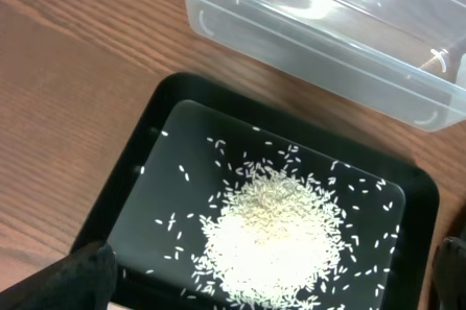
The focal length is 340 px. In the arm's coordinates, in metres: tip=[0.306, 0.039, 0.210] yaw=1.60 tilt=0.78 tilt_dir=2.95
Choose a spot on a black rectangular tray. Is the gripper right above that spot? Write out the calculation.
Black rectangular tray: pixel (195, 112)
Where the gripper would land: (223, 246)
Offset right in the picture ≈ -0.032 m
Offset up in the picture ≈ 0.123 m
Picture right, in the arm's axes = (cos(yaw), sin(yaw)) = (cos(1.60), sin(1.60)) = (-0.029, 1.000)
Picture up, in the arm's axes = (-sin(yaw), cos(yaw)) = (-1.000, -0.029)
Move = offset right × picture right + offset up × picture up = -0.032 × (-0.029, 1.000) + 0.123 × (-1.000, -0.029) = (-0.122, -0.036) m
Goal = tip + move = (0.306, 0.039) + (-0.122, -0.036) = (0.184, 0.003) m
Distance to move = √((-0.122)² + (-0.036)²) = 0.127 m
Lined up (within 0.02 m)? 0.127 ≥ 0.02, so no
